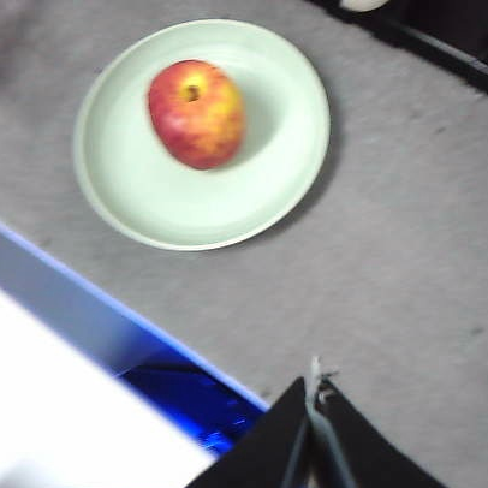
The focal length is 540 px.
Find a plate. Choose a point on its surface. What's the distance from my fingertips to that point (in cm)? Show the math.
Where the fingertips would meet: at (313, 391), depth ≈ 13.4 cm
Plate: at (202, 210), depth ≈ 43.0 cm
Forward = object depth - fingertip depth = 43.0 - 13.4 = 29.6 cm
Right of the fingertips ≈ -8.8 cm
Down from the fingertips ≈ -8.6 cm
Distance = sqrt(forward^2 + right^2 + down^2) = sqrt(29.6^2 + (-8.8)^2 + (-8.6)^2) = 32.1 cm
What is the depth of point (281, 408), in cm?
10.9
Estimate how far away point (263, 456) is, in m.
0.09
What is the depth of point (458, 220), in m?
0.42
